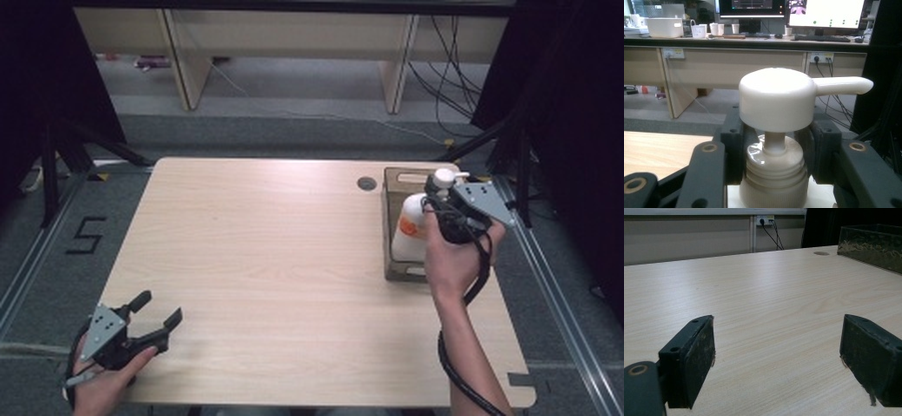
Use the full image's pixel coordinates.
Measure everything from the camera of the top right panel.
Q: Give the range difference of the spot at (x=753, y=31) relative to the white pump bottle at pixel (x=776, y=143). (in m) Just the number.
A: 1.82
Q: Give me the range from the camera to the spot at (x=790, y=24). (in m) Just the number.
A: 1.66
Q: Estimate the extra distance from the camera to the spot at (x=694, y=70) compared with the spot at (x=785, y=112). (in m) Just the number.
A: 1.48
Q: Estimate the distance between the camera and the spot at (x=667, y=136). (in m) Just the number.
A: 0.48
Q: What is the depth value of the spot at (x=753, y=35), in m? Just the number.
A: 1.72
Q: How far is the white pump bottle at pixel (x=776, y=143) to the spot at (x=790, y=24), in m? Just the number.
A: 1.75
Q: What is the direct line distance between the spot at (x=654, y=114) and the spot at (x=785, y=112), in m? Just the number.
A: 2.04
